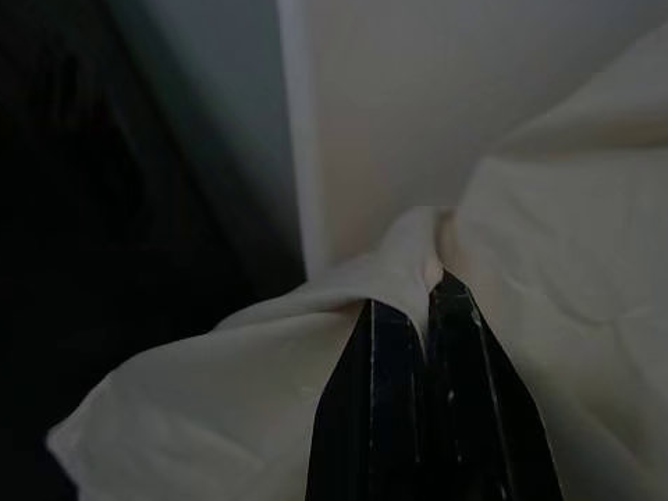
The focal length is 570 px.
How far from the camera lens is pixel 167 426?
0.448 ft

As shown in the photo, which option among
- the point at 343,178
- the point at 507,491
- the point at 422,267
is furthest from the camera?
the point at 343,178

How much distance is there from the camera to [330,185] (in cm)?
39.1

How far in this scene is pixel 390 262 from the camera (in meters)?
0.11

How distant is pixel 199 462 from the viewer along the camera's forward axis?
130 millimetres

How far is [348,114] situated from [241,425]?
288 mm

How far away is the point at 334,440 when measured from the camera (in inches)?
2.87

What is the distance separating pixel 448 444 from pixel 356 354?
2.0 cm

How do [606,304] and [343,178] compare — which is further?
[343,178]

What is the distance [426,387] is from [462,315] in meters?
0.01

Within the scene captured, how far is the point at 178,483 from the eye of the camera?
5.28 inches

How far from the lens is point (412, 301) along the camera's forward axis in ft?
0.31

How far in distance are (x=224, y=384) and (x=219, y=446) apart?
0.53 inches

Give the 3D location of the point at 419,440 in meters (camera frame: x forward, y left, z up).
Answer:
(0.071, -0.011, -0.024)

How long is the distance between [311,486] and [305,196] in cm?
33.2

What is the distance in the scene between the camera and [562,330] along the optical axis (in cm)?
11.0

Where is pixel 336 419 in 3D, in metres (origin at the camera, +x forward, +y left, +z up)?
(0.076, 0.000, -0.022)

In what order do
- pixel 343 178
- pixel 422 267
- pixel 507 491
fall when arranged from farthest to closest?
pixel 343 178, pixel 422 267, pixel 507 491

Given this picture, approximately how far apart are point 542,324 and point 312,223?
294 millimetres

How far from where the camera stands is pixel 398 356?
82mm

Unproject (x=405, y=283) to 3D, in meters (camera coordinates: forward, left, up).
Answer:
(0.100, -0.013, -0.006)

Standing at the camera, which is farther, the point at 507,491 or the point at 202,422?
the point at 202,422

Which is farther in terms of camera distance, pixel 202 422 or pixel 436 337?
pixel 202 422
